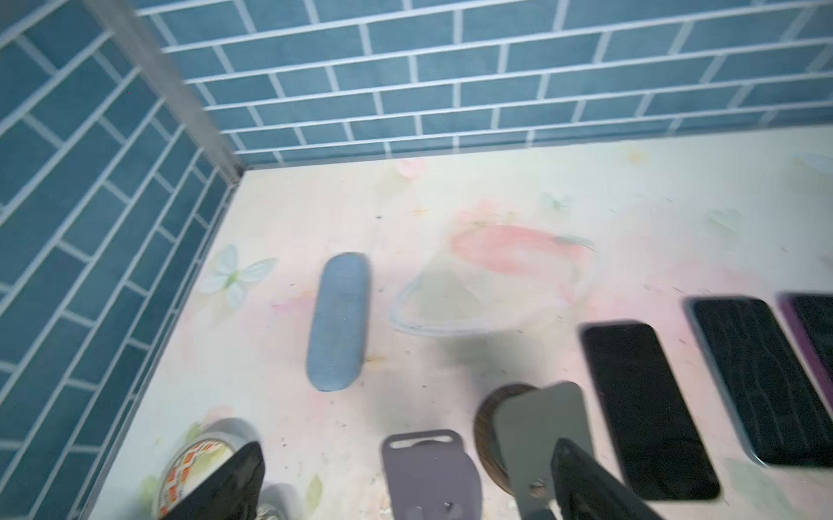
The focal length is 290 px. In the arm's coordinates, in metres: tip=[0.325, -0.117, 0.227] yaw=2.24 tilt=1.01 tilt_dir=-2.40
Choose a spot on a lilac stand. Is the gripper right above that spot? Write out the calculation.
Lilac stand: at (431, 476)
Where the gripper would land: (421, 464)
Offset right in the picture ≈ 0.006 m
Offset up in the picture ≈ -0.006 m
Picture right, in the arm's axes = (cos(yaw), sin(yaw)) = (cos(2.24), sin(2.24)) = (-0.620, 0.784)
Picture up, in the arm's axes = (-sin(yaw), cos(yaw)) = (-0.784, -0.620)
Move = offset right × picture right + offset up × picture up = 0.006 × (-0.620, 0.784) + (-0.006) × (-0.784, -0.620) = (0.001, 0.008) m
Target = tip + move = (0.325, -0.117) + (0.001, 0.008) = (0.326, -0.109) m
Length of the move = √(0.001² + 0.008²) = 0.008 m
Lined up (within 0.02 m)? 0.008 < 0.02, so yes
